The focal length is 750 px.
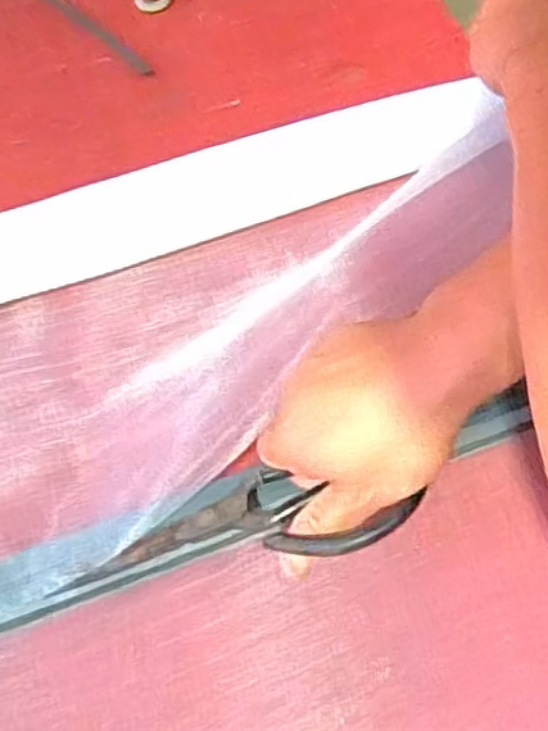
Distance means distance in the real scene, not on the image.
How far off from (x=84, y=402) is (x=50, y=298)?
98 millimetres

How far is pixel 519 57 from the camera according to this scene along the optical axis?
0.32 meters

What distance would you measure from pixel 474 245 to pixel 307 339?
12.2cm

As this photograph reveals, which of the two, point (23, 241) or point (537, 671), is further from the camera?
point (23, 241)

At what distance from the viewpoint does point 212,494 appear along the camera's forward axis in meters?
0.47

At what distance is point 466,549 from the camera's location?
1.578 feet

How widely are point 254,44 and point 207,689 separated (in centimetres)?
52.2

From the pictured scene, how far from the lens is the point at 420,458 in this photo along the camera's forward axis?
1.282ft

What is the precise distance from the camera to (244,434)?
467mm

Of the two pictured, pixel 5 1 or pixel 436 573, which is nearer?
pixel 436 573

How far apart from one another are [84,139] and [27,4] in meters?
0.17

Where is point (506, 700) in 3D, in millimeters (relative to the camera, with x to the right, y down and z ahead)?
(134, 189, 452)

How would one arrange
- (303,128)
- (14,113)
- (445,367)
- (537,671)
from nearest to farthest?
(445,367)
(537,671)
(303,128)
(14,113)

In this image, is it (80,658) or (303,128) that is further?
(303,128)

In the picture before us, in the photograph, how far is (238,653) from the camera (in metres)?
0.47

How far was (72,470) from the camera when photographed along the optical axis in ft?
1.62

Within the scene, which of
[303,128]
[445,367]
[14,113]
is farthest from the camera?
[14,113]

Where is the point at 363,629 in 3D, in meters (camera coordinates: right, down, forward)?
(0.054, 0.153, 0.469)

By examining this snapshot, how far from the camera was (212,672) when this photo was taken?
46.3cm

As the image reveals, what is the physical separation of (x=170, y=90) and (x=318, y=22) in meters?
0.16

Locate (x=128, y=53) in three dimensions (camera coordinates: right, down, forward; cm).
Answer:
(-13.5, -28.9, 67.9)

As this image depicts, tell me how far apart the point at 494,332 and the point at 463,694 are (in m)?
0.22

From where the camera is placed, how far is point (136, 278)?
570 millimetres
